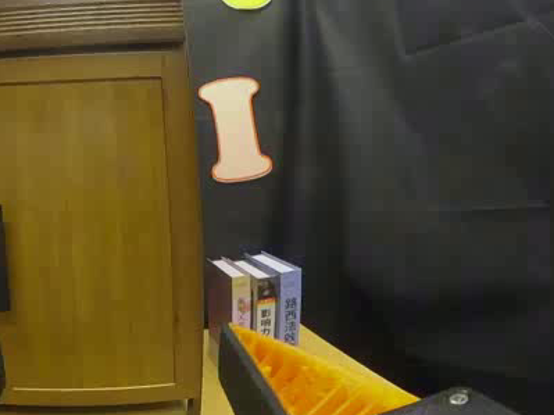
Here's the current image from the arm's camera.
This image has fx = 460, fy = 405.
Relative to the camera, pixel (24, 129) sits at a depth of 468 mm.
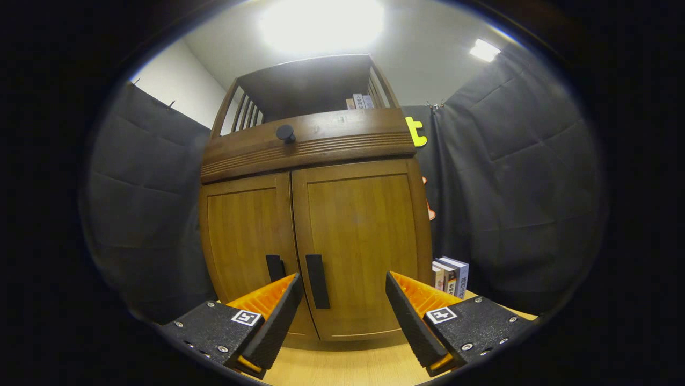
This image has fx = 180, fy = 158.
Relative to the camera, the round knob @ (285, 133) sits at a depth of 363 mm.
